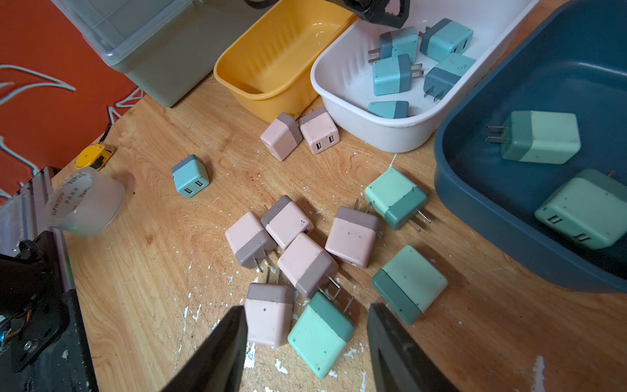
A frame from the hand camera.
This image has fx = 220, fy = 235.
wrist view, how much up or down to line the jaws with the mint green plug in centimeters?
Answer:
8.9 down
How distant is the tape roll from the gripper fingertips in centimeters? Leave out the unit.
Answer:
40.1
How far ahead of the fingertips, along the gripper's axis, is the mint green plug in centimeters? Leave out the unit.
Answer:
4.9
